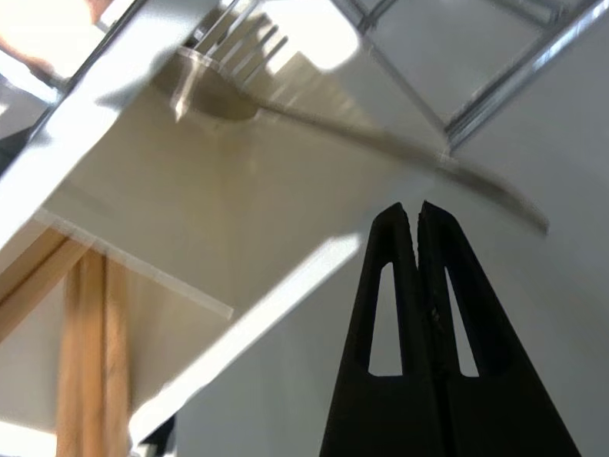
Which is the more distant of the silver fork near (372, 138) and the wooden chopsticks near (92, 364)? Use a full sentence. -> For the silver fork near (372, 138) versus the wooden chopsticks near (92, 364), the deeper object is the wooden chopsticks.
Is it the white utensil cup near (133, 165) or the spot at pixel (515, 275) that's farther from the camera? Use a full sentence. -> Of the white utensil cup near (133, 165) and the spot at pixel (515, 275), the more remote from the camera is the white utensil cup near (133, 165).
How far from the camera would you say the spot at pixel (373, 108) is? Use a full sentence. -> Along the camera's viewing axis, the spot at pixel (373, 108) is 0.118 m out.
